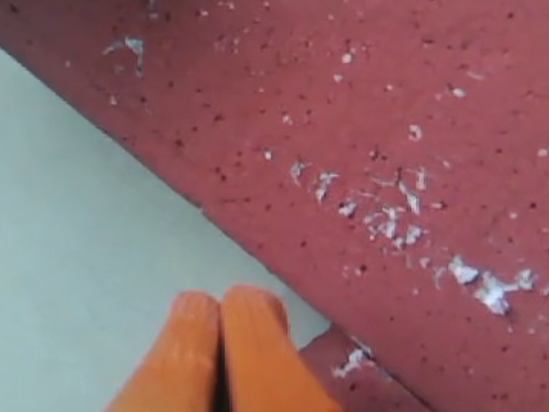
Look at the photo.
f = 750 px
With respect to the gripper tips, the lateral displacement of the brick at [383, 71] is 3.6 centimetres right.
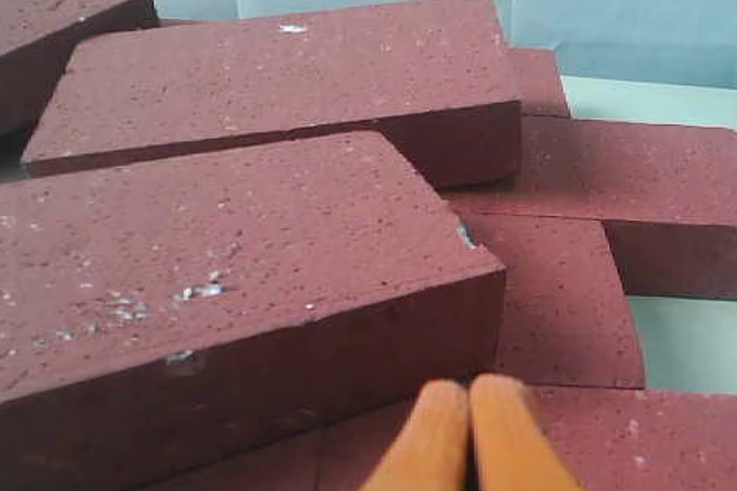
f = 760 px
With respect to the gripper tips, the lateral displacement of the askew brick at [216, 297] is 8.2 centimetres left.
